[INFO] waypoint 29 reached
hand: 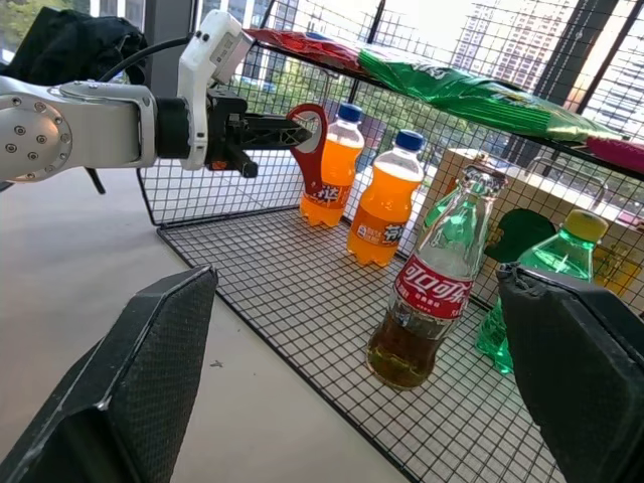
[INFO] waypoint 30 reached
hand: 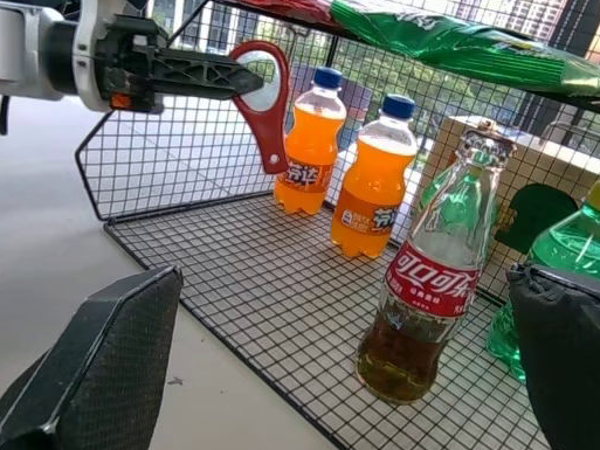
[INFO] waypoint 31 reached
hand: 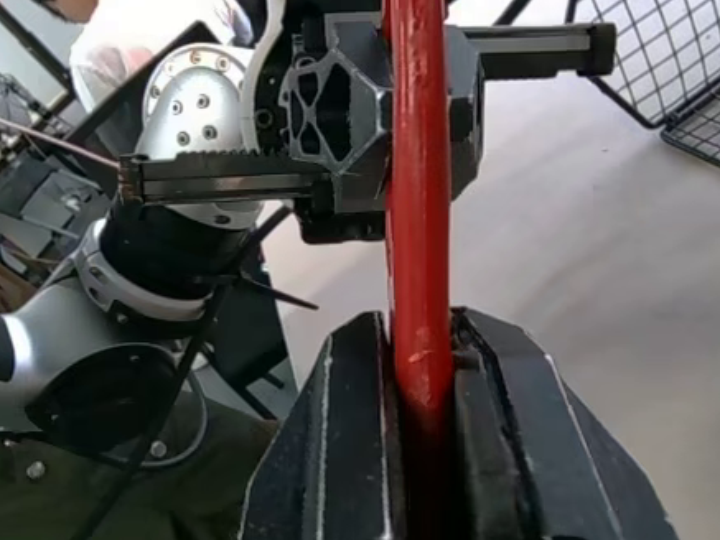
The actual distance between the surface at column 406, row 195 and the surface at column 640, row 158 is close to 276mm.
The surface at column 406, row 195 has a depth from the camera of 73mm.
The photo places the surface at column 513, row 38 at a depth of 153mm.
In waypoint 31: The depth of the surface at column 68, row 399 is 278mm.
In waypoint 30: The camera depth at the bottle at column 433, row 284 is 274mm.
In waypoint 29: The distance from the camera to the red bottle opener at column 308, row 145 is 386mm.
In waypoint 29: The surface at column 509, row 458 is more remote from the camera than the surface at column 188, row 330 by 194mm.
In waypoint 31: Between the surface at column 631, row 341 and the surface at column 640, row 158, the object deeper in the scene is the surface at column 640, row 158.
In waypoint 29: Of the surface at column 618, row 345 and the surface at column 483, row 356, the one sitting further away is the surface at column 483, row 356.
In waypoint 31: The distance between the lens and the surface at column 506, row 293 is 306mm.
